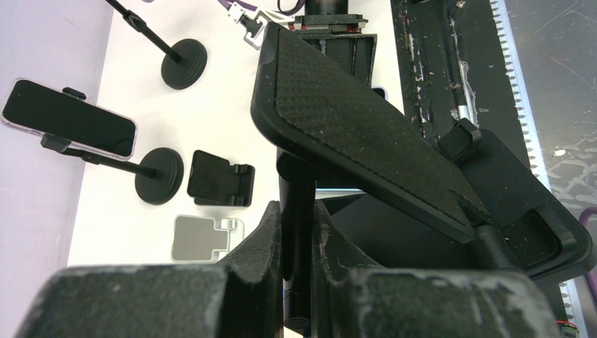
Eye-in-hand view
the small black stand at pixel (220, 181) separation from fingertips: 13.5 inches.
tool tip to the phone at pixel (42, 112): 16.4 inches.
